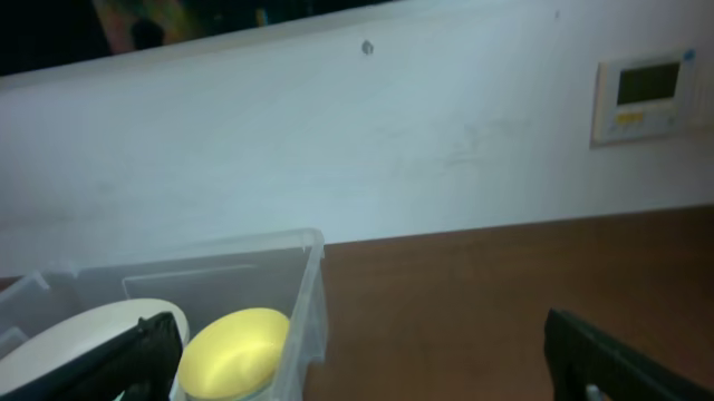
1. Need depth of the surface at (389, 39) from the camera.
54.9 centimetres
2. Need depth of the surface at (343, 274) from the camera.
59.4 centimetres
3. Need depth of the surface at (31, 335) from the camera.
44.2 centimetres
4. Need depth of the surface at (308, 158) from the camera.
63.6 centimetres
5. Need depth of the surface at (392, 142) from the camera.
61.1 centimetres
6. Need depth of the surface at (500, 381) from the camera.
36.8 centimetres
